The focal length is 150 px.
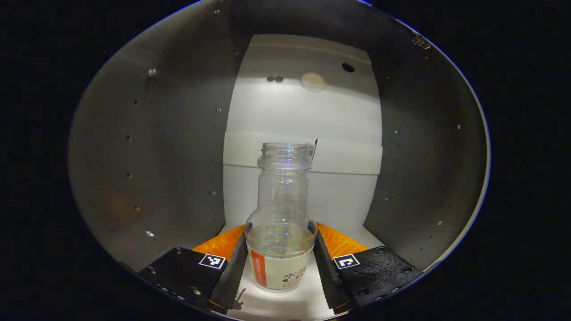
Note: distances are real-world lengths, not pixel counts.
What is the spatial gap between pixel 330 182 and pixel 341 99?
0.185 metres

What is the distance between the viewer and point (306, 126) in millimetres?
240

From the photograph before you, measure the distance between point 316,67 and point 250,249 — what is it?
348 millimetres

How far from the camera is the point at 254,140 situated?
238mm

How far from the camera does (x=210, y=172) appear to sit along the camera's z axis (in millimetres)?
206

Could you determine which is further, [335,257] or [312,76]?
[312,76]

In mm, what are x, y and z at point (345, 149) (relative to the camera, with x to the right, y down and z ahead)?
(112, -27, 245)

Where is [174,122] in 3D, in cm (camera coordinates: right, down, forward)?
(-11.4, -4.7, 11.2)

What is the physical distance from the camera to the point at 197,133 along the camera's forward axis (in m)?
0.161

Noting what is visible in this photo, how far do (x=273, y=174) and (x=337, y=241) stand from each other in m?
0.082

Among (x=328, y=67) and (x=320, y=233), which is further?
(x=328, y=67)

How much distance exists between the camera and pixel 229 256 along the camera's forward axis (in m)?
0.075

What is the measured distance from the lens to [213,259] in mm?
61

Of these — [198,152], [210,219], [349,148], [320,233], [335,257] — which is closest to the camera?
[335,257]

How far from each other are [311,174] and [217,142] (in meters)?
0.175

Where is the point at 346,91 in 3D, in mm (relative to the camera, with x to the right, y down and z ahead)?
(127, -162, 237)

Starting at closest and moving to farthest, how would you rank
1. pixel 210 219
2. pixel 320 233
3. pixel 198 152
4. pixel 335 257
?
pixel 335 257 < pixel 320 233 < pixel 198 152 < pixel 210 219

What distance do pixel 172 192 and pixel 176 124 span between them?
3.35 inches

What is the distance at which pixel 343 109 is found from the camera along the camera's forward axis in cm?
24.0

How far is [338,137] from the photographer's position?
243 millimetres

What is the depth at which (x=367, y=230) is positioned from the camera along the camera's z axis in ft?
0.858

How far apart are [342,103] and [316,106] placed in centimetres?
5.7

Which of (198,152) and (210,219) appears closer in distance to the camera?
(198,152)
